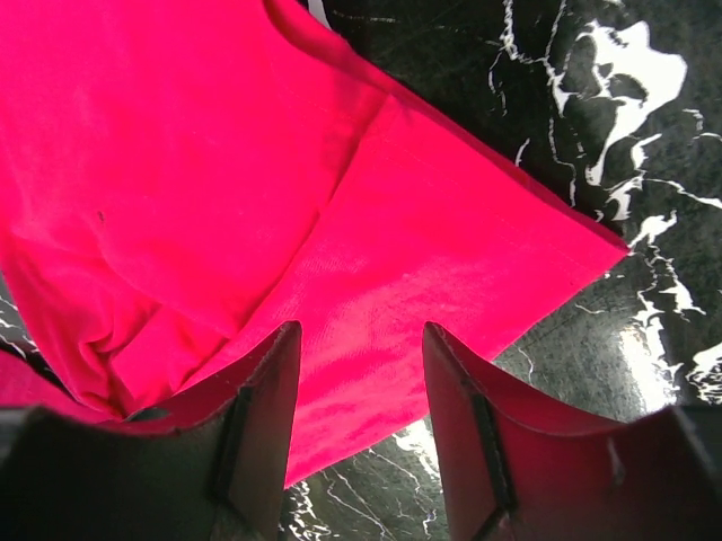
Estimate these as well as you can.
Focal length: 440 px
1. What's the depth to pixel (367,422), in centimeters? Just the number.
29.0
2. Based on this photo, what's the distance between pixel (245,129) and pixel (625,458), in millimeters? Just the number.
191
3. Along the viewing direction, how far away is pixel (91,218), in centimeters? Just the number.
22.0
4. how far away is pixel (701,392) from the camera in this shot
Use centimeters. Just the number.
22.0
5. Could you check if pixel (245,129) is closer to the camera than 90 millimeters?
no
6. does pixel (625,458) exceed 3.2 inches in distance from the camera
no
